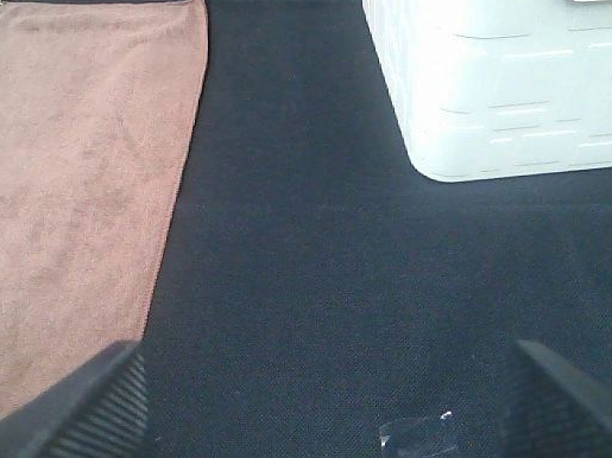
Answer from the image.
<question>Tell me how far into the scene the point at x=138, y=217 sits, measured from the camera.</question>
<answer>45.6 centimetres.</answer>
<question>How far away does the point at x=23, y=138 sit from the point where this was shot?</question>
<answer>It's about 51.6 centimetres away.</answer>
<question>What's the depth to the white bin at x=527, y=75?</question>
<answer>It's about 38.0 centimetres away.</answer>
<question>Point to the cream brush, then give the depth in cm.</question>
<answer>I can't see the cream brush here.</answer>
